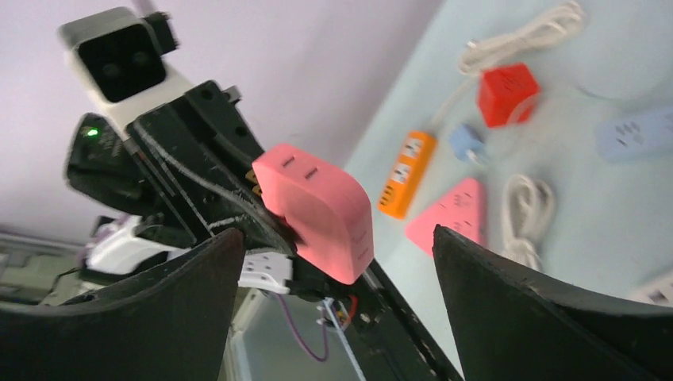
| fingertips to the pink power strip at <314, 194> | 24 mm |
